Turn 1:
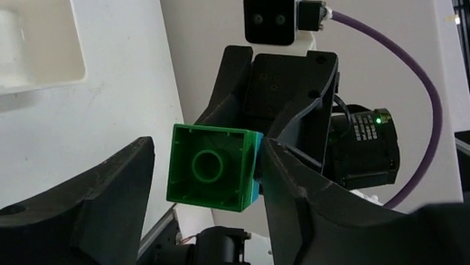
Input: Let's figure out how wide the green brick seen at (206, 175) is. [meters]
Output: Just about 0.036 meters.
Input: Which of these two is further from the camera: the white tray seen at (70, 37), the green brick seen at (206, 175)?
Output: Looks like the white tray.
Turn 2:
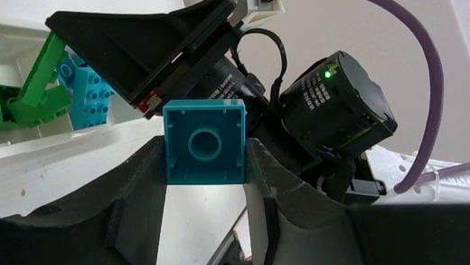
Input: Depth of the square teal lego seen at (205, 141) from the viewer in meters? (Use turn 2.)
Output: Approximately 0.146 meters.
